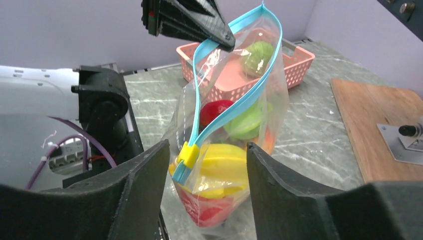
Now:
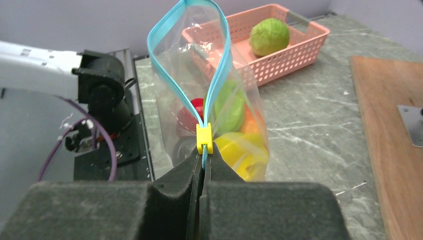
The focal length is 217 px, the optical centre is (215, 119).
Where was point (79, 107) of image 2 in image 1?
[76, 127]
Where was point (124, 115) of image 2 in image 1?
[122, 133]
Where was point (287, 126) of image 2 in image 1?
[284, 144]
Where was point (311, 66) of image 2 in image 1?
[298, 87]
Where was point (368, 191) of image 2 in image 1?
hidden
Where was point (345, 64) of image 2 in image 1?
[326, 86]
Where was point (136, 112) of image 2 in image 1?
[130, 129]
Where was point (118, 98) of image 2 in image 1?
[121, 114]
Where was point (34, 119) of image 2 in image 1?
[8, 137]
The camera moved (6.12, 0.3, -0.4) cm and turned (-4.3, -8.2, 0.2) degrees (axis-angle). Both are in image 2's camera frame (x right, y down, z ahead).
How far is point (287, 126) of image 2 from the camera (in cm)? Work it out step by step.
In image 1: (284, 144)
Lens distortion: small
Corrected for the turn = (284, 144) rotated by (4.3, 8.2, -0.2) degrees = (320, 128)
Shift in x = 320 - 287 = 33 px
Pixels from centre = 320 - 215 = 105 px
Depth = (focal length * move right - pixels from centre * move ahead) / shift = (217 * 6.12 - 105 * (-0.4)) / 33 = (1328.04 - (-42)) / 33 = 1370.04 / 33 = 41.5 cm
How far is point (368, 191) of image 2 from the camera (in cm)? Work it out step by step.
In image 1: hidden, so can't triangulate
Estimated depth ≈ 33.0 cm
